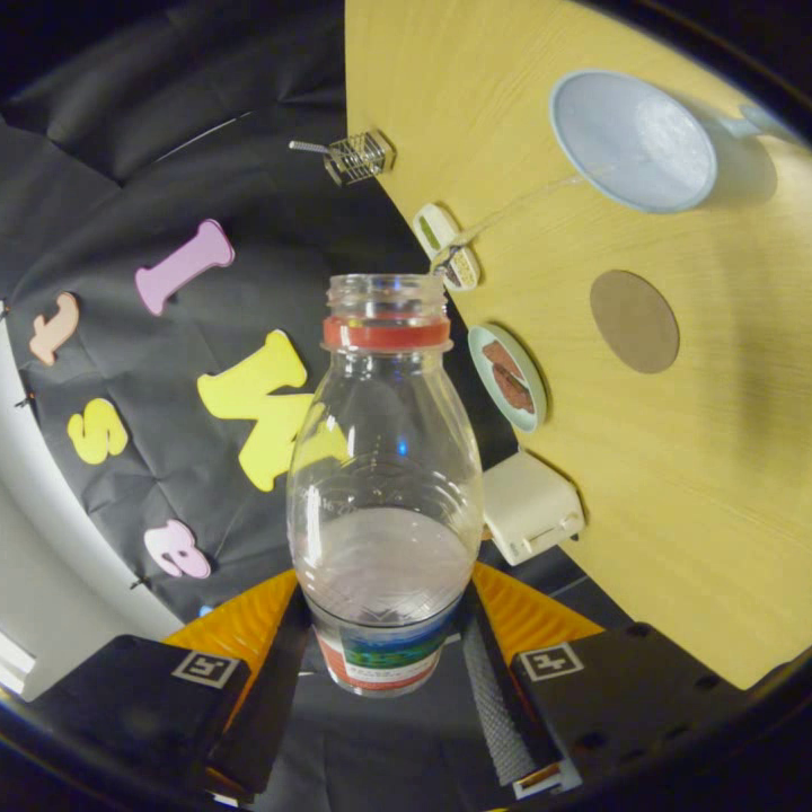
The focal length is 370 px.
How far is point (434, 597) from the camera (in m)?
0.096
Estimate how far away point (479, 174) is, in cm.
31.4
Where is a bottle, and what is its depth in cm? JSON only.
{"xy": [385, 475], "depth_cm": 8.7}
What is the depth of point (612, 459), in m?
0.381
